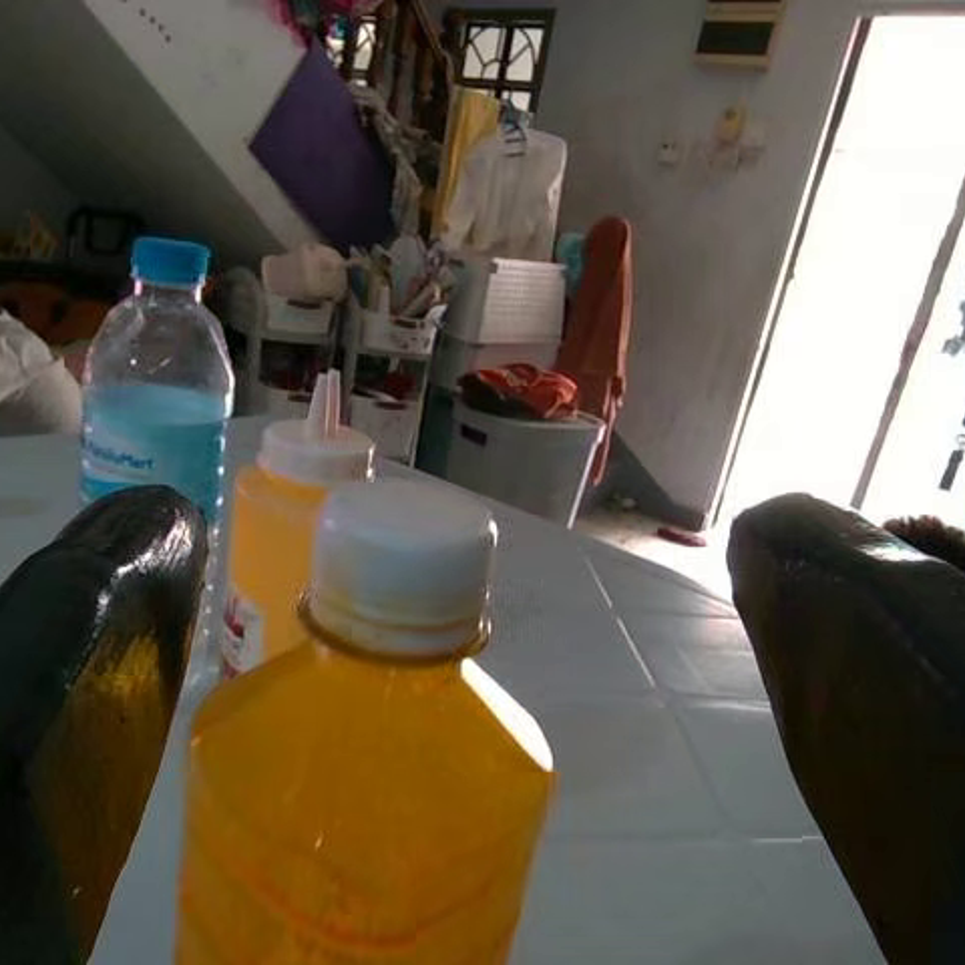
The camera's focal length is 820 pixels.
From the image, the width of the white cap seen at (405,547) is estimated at 0.027 m.
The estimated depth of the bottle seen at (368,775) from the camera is 0.119 m.
